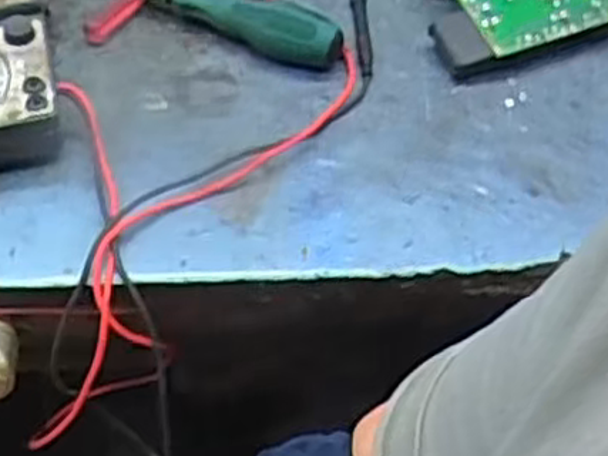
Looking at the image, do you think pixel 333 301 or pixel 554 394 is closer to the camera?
pixel 554 394

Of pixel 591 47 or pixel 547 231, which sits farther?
pixel 591 47

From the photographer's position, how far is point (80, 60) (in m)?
0.541

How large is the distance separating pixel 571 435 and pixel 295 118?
0.963ft

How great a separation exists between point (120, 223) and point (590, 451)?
0.263 metres

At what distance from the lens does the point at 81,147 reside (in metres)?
0.502

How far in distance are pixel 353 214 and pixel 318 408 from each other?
2.564ft

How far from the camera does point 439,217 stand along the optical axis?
0.498 metres

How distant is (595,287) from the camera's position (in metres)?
0.295

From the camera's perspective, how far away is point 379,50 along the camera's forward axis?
56.6cm

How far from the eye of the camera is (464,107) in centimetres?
54.5

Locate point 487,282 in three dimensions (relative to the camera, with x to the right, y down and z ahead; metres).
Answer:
(0.088, 0.026, 0.484)

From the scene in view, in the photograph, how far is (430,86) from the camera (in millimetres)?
556

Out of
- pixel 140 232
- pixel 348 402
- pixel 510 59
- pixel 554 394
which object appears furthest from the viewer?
pixel 348 402

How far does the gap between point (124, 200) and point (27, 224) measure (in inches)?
1.93

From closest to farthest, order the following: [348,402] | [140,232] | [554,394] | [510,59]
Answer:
[554,394]
[140,232]
[510,59]
[348,402]

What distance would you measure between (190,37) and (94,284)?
173mm

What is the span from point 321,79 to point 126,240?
150mm

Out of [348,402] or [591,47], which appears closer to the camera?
[591,47]

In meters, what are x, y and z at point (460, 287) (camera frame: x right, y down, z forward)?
(0.075, 0.028, 0.483)

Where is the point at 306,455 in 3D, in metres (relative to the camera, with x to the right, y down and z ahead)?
(0.001, 0.087, 0.385)

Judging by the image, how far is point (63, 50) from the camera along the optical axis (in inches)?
21.72

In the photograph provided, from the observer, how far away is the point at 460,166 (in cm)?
51.7
